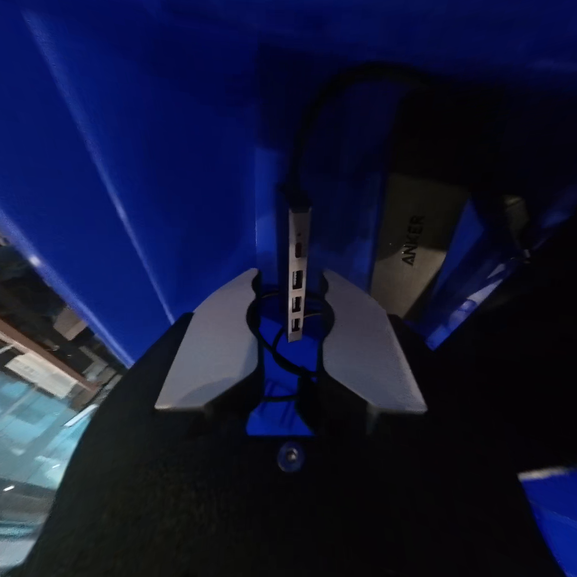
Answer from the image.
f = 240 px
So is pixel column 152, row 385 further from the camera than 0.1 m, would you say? no
